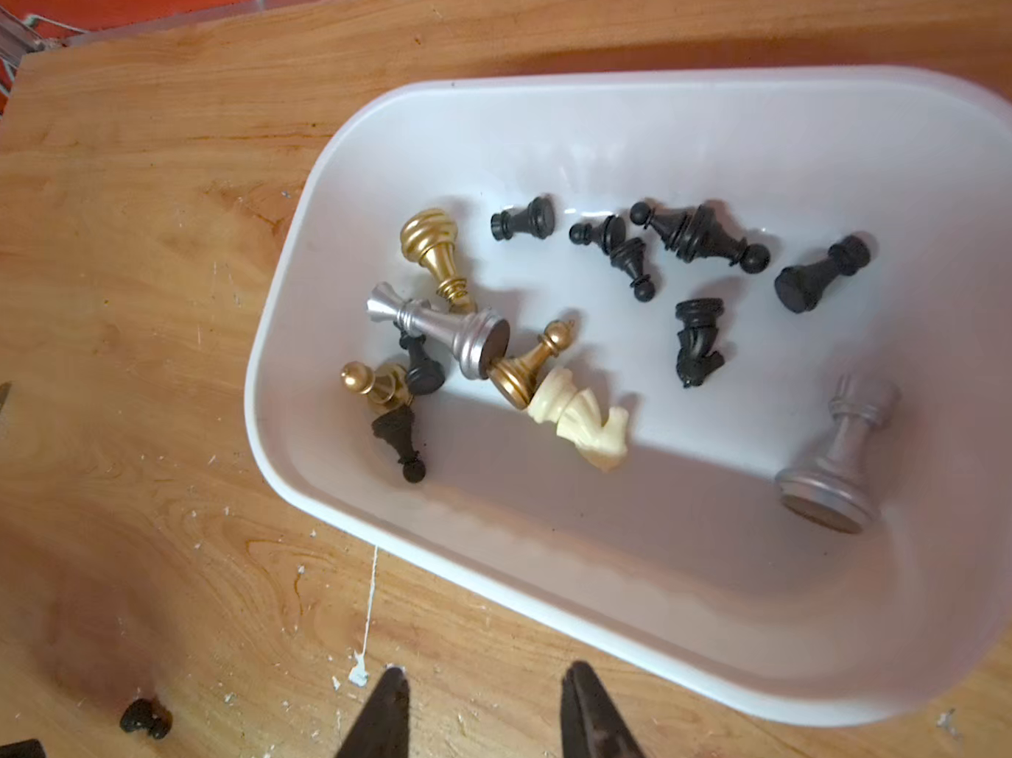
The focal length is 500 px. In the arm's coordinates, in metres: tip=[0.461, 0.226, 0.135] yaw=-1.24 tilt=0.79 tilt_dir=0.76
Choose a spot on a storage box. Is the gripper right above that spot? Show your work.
Storage box: at (677, 133)
Going straight down, the gripper lands at: (560, 644)
Gap right in the image ≈ 0.043 m
Gap up in the image ≈ 0.156 m
Image right, in the arm's axes = (cos(yaw), sin(yaw)) = (cos(-1.24), sin(-1.24)) = (0.325, -0.946)
Image up, in the arm's axes = (-sin(yaw), cos(yaw)) = (0.946, 0.325)
Move = gap right * image right + gap up * image up = 0.043 * (0.325, -0.946) + 0.156 * (0.946, 0.325) = (0.162, 0.010) m
Goal = tip + move = (0.461, 0.226) + (0.162, 0.010) = (0.623, 0.236) m
Distance to move = sqrt(0.162^2 + 0.010^2) = 0.162 m
Lined up (within 0.02 m)? 0.162 >= 0.02, so no
